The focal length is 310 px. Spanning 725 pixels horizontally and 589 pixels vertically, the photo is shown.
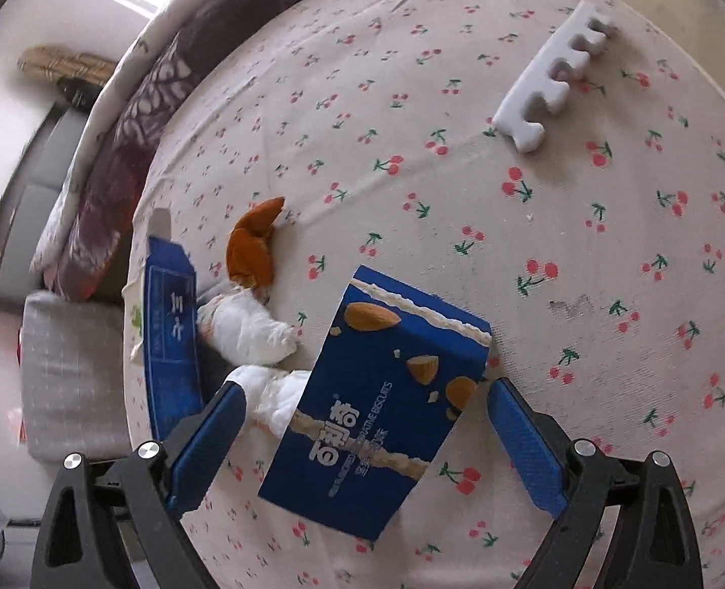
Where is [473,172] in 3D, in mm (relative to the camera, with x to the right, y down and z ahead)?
(51, -56, 129)

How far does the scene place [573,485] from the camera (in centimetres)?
5.2

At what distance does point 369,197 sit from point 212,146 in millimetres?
218

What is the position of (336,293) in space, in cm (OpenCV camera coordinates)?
(-1.3, -0.1, 15.7)

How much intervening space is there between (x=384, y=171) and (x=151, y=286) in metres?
0.151

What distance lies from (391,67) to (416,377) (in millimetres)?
190

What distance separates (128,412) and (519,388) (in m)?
0.430

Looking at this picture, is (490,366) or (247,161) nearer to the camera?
(490,366)

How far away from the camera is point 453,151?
0.136 metres

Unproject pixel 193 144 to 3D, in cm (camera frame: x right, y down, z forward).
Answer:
(-19.4, -17.3, 29.1)

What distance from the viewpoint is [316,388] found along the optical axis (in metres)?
0.103

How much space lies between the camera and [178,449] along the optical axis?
2.62 inches

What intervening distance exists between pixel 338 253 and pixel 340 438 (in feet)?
0.305

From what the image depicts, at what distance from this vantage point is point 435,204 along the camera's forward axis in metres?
0.137

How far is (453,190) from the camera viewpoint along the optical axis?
0.133 metres

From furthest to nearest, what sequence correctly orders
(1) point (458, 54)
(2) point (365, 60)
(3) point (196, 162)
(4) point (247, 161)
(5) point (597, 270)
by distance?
(3) point (196, 162) > (4) point (247, 161) > (2) point (365, 60) > (1) point (458, 54) > (5) point (597, 270)

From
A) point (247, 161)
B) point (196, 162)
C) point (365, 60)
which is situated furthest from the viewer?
point (196, 162)

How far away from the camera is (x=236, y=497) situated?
176mm

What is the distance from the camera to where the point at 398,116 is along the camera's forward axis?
0.156 meters

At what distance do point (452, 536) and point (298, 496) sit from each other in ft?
0.230

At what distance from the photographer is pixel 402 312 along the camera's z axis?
105mm

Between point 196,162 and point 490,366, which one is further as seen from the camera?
point 196,162

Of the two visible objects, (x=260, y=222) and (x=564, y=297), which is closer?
(x=564, y=297)
